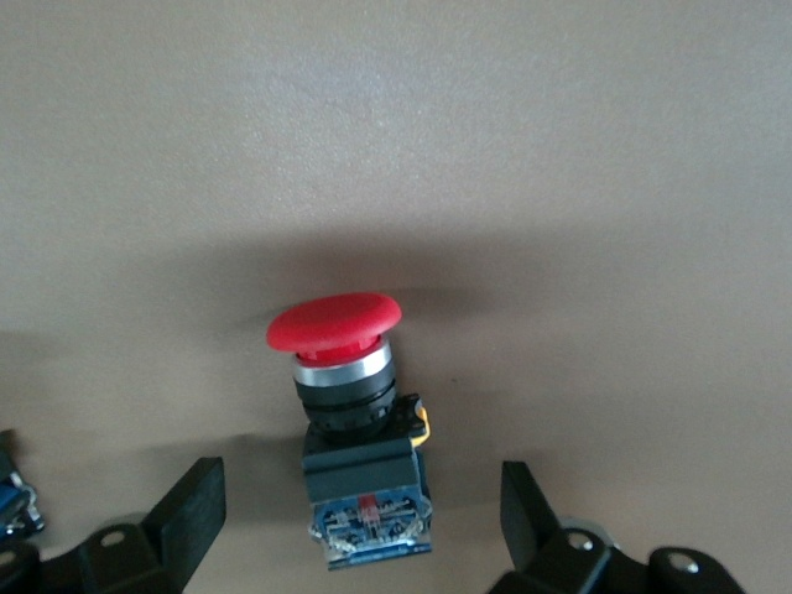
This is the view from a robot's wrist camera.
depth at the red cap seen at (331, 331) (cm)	13
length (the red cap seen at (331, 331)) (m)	0.04
